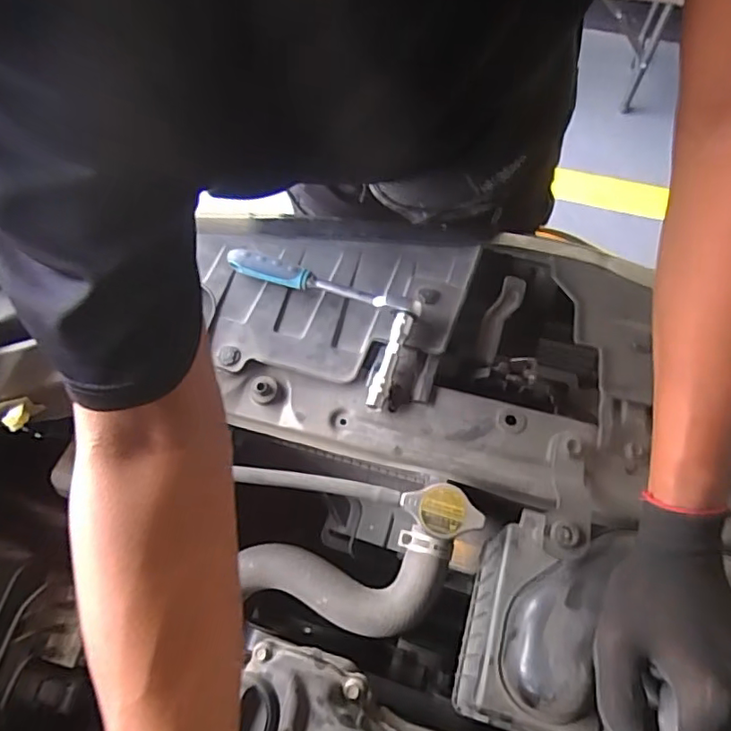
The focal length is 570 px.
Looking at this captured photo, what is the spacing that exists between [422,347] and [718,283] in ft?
0.827

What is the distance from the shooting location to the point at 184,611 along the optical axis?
0.319 m

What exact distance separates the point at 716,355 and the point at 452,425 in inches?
8.38

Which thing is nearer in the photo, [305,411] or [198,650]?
[198,650]

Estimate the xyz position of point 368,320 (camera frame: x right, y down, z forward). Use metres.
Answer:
(0.003, -0.043, 0.538)

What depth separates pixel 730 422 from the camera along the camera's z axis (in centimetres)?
33.5

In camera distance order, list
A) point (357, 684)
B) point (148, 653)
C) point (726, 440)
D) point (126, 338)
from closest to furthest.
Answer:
point (126, 338), point (148, 653), point (726, 440), point (357, 684)

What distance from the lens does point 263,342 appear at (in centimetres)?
51.8

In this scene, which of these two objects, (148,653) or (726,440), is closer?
(148,653)

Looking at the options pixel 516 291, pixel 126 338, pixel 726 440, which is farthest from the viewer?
pixel 516 291

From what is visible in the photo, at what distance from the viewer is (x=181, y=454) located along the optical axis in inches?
13.19

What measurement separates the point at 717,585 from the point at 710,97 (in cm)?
28.3

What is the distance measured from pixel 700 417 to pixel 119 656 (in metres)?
0.355

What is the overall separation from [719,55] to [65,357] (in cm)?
34.8

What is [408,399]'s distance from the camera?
496mm

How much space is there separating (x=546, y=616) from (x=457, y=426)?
0.160 m

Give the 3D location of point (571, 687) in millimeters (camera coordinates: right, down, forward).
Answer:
(132, 205, 363)

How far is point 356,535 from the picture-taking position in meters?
0.648

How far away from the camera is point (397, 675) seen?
0.626 m

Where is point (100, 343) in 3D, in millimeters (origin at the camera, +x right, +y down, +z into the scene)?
(-124, -10, 268)

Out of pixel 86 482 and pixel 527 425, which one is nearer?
pixel 86 482

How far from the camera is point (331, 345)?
0.521 m

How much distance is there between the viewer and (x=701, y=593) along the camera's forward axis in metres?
0.344
